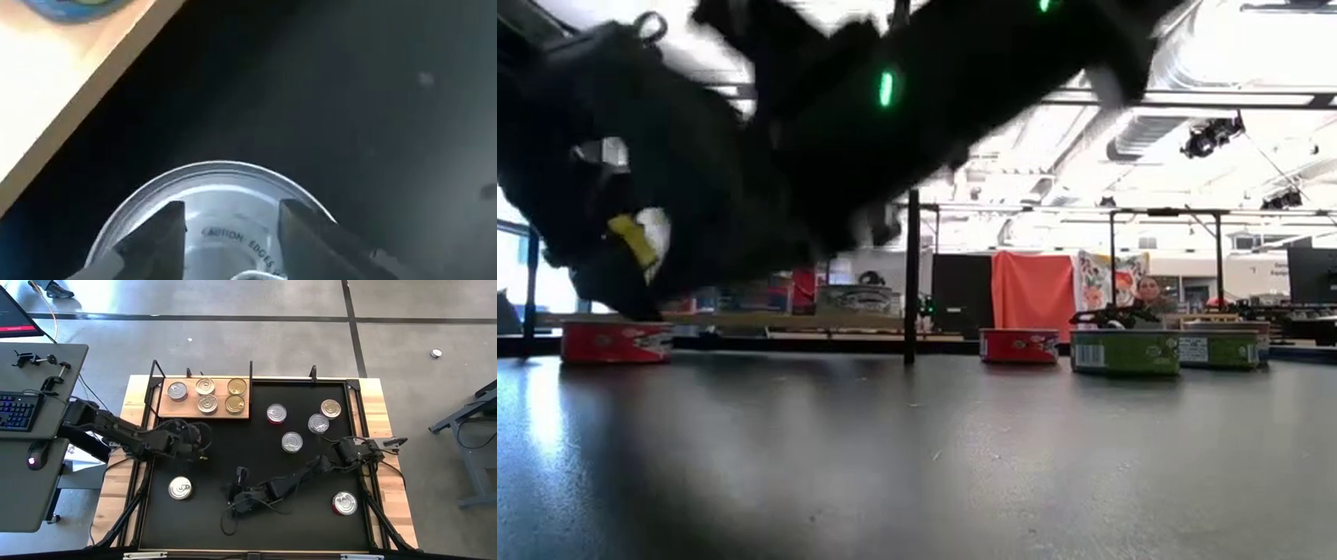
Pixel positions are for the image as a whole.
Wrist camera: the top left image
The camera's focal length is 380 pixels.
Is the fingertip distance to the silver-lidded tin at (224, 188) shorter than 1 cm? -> nope
